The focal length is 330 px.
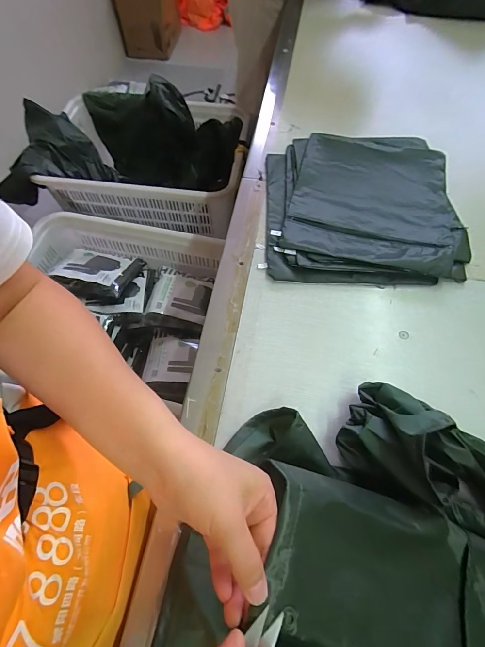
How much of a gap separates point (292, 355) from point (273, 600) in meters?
0.289

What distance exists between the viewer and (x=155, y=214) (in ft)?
4.393

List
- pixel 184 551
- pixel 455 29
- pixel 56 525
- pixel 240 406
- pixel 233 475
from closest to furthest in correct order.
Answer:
1. pixel 233 475
2. pixel 56 525
3. pixel 184 551
4. pixel 240 406
5. pixel 455 29

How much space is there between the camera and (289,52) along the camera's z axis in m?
0.842

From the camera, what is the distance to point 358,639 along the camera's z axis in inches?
8.97

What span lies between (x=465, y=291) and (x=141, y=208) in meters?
1.175

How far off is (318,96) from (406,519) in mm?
922

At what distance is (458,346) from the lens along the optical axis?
469 mm

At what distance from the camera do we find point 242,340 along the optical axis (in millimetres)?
471

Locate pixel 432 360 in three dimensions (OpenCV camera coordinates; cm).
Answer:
(26.1, 5.1, 45.9)

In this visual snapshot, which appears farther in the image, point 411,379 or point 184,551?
point 411,379

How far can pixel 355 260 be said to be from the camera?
20.69 inches

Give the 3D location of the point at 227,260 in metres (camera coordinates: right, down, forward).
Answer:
(-0.024, -0.102, 0.544)

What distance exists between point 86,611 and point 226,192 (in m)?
1.151

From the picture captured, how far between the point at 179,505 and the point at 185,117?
1458mm

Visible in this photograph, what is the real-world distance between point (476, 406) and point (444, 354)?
7.5cm

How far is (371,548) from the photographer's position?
0.264 metres

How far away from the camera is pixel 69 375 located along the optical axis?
25.2 centimetres

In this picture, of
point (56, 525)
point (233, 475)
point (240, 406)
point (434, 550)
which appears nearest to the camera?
point (233, 475)

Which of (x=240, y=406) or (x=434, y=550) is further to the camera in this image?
(x=240, y=406)

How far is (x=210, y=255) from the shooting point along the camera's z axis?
112.5cm

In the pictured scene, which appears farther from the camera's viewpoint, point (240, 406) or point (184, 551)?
point (240, 406)

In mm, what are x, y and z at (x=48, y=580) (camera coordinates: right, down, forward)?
(-142, 187, 244)
